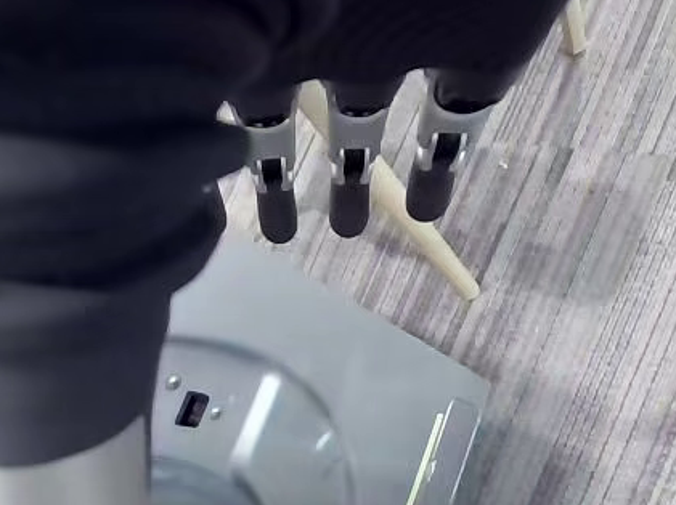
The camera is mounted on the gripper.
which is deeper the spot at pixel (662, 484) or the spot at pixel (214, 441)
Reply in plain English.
In terms of distance to the camera, between the spot at pixel (662, 484) and the spot at pixel (214, 441) the larger belongs to the spot at pixel (662, 484).

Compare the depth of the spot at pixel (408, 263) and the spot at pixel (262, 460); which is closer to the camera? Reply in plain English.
When the spot at pixel (408, 263) and the spot at pixel (262, 460) are compared by distance to the camera, the closer is the spot at pixel (262, 460).

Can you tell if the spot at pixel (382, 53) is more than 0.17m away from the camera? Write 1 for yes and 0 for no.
0

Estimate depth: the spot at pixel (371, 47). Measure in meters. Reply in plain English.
From the look of it, the spot at pixel (371, 47) is 0.087m from the camera.

